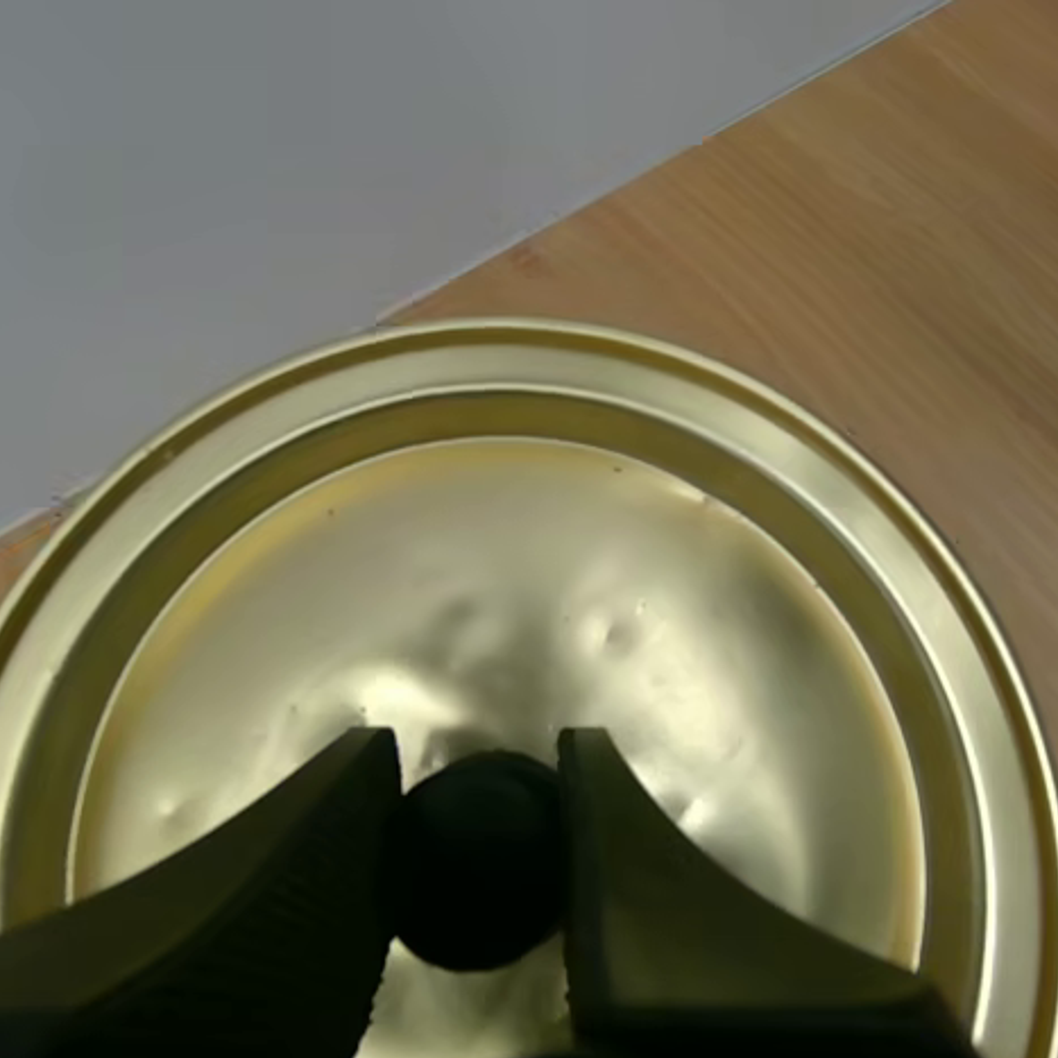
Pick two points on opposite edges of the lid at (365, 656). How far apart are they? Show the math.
True size ≈ 16.9 cm
Edge pixels: (0, 616), (1038, 731)
Apparent size = √((1038 - 0)² + (731 - 616)²) = 1044 px
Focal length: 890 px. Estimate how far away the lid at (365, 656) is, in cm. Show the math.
Distance = focal length · true size / apparent size = 890 · 16.9 / 1044 = 14.4 cm
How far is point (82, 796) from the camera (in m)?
0.15
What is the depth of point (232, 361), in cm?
34.8
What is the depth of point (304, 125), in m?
0.32
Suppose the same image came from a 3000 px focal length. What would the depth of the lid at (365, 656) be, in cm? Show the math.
Distance = focal length · true size / apparent size = 3000 · 16.9 / 1044 = 48.6 cm
